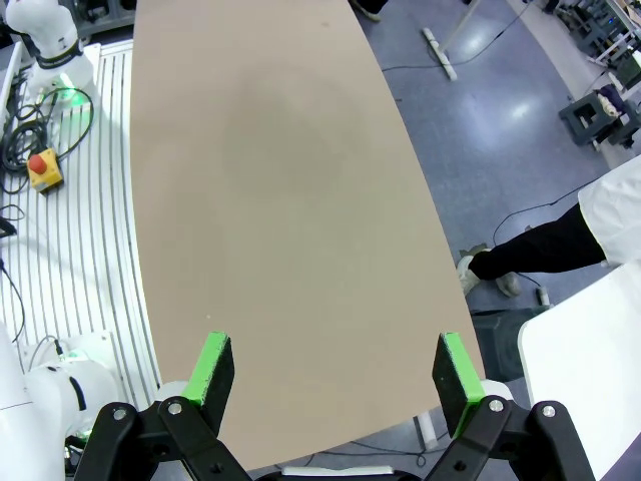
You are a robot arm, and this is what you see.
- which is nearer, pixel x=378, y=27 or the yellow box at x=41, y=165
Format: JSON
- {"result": "yellow box at x=41, y=165"}
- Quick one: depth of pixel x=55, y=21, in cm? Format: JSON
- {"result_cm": 53.6}
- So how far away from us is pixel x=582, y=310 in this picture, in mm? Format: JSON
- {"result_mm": 805}
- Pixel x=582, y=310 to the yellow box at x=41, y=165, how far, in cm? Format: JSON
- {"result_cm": 139.4}
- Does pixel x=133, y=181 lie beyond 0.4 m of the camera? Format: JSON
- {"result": true}
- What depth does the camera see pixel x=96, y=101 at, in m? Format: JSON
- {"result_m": 0.774}
